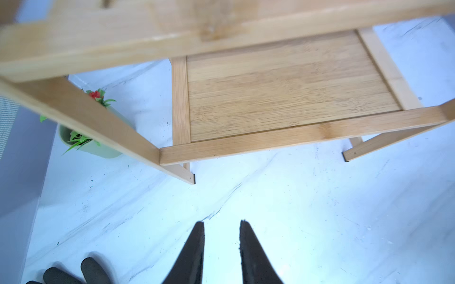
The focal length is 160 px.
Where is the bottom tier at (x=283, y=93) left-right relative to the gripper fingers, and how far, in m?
0.079 m to the right.
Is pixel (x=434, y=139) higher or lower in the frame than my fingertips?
Higher.
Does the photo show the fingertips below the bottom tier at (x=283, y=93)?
Yes.
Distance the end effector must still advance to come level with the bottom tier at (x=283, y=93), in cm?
~15.3 cm.
